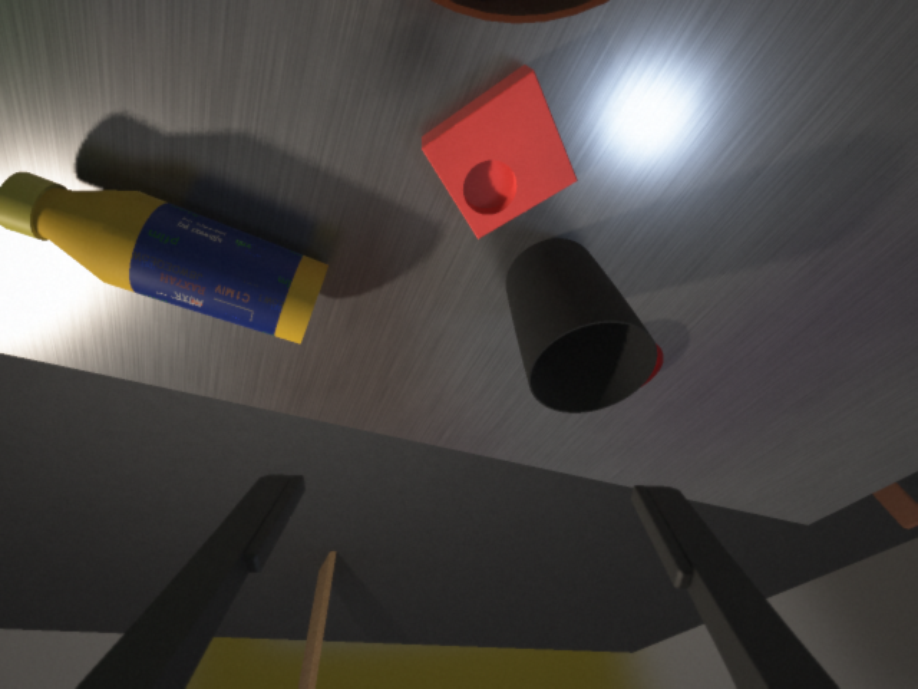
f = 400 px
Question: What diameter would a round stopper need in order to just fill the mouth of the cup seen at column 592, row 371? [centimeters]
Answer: 6.5

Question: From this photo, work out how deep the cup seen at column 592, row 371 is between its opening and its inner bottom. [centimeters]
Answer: 8.8

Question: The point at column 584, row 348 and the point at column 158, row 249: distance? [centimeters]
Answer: 24.5

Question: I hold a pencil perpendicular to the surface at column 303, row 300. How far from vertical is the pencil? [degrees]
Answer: 37

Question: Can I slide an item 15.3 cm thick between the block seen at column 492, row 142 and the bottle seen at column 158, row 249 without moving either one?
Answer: No.

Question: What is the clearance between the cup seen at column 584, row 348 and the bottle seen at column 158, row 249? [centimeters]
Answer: 11.3

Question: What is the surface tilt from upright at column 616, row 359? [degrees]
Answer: 1

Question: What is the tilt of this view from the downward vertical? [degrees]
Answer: 41

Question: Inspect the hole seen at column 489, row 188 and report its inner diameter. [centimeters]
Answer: 2.9

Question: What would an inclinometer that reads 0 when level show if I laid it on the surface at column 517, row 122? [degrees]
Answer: 0

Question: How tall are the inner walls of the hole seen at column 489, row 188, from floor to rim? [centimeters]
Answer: 0.9

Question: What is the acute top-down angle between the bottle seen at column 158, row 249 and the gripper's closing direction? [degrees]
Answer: 28

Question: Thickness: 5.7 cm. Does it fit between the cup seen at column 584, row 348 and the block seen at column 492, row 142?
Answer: No.

